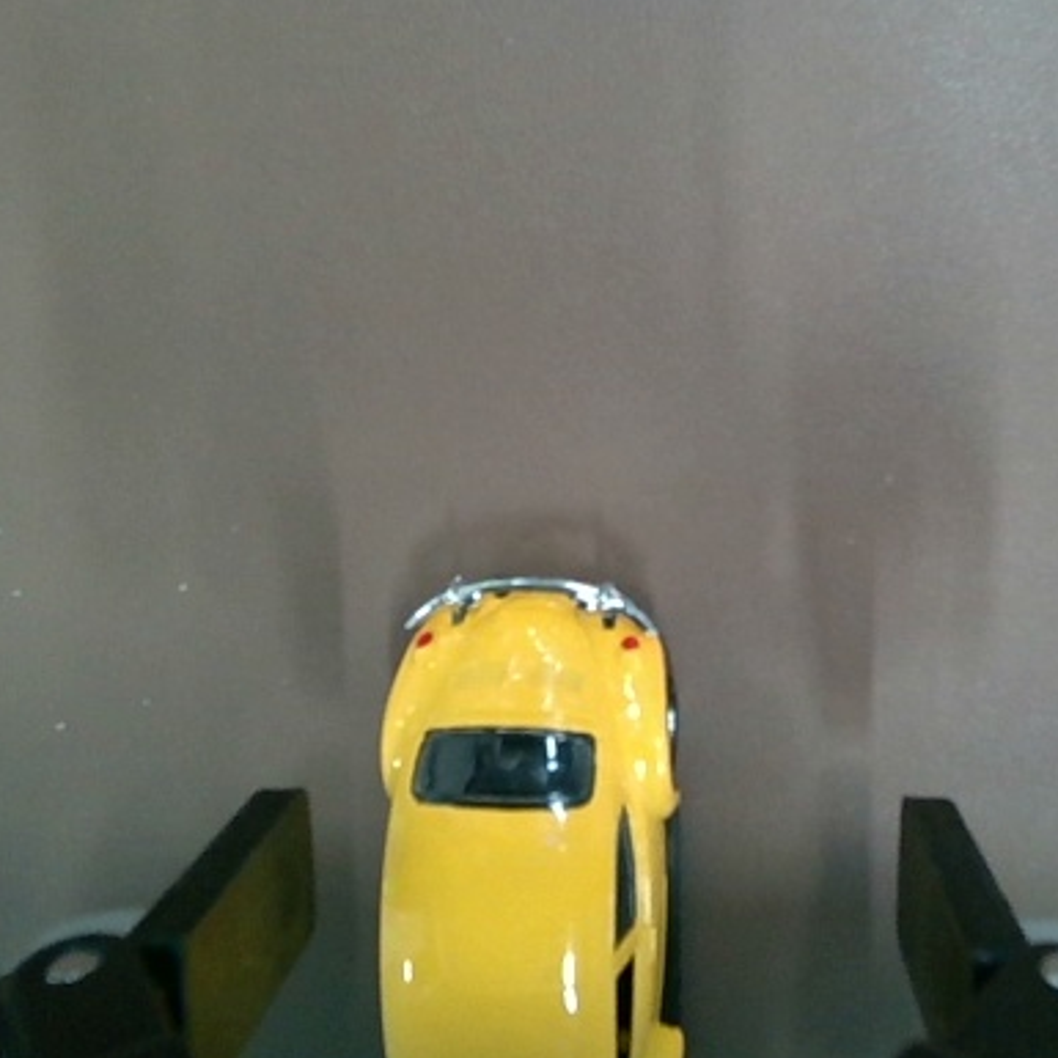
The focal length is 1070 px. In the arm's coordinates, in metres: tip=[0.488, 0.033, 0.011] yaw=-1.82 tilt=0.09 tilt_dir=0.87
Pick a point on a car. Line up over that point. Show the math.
Car: at (529, 850)
Going straight down, the gripper lands at: (615, 825)
Offset right in the image ≈ -0.010 m
Offset up in the image ≈ 0.003 m
Image right, in the arm's axes = (cos(yaw), sin(yaw)) = (cos(-1.82), sin(-1.82)) = (-0.247, -0.969)
Image up, in the arm's axes = (-sin(yaw), cos(yaw)) = (0.969, -0.247)
Move = offset right * image right + offset up * image up = -0.010 * (-0.247, -0.969) + 0.003 * (0.969, -0.247) = (0.005, 0.009) m
Goal = tip + move = (0.488, 0.033) + (0.005, 0.009) = (0.493, 0.042) m
Length of the move = sqrt(0.005^2 + 0.009^2) = 0.010 m
Lined up before the move (within 0.02 m)? 0.010 < 0.02, so yes
